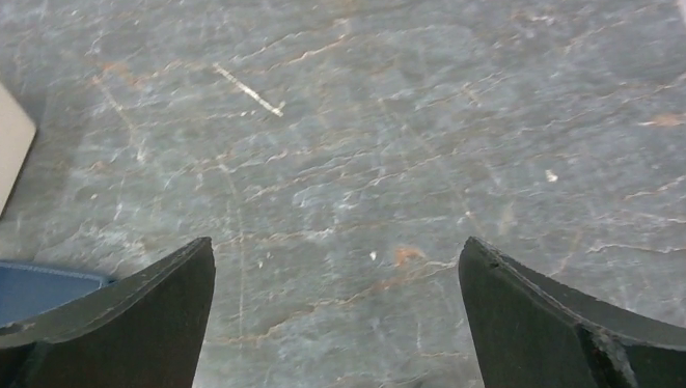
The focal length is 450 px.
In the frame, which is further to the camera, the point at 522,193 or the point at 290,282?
the point at 522,193

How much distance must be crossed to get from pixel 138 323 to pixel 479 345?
0.300ft

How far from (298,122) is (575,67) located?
0.755 feet

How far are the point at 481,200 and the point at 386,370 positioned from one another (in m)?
0.132

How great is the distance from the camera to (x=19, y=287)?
25.7 centimetres

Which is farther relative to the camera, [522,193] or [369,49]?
[369,49]

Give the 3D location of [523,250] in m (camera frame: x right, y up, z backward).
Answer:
(0.122, -0.038, -0.302)

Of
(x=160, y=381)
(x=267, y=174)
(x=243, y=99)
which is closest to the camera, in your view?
(x=160, y=381)

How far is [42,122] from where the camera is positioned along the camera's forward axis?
0.315 metres

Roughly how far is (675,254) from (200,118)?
0.347m

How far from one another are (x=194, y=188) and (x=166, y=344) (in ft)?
0.684

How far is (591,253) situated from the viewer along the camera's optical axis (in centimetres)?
30.5

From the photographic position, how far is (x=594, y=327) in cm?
7.6

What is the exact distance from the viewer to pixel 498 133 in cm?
33.6

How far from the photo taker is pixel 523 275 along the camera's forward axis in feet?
0.351

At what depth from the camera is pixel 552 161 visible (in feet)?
1.082

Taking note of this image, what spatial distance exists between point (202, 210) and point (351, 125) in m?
0.121

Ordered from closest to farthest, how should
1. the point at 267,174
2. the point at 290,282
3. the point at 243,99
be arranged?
the point at 290,282, the point at 267,174, the point at 243,99

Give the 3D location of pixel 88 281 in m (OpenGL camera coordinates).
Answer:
(-0.147, -0.051, -0.257)

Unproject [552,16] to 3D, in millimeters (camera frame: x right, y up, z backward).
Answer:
(180, 153, -383)

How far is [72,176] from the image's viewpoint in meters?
0.301

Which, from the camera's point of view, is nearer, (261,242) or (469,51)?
(261,242)

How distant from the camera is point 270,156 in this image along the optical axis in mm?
316
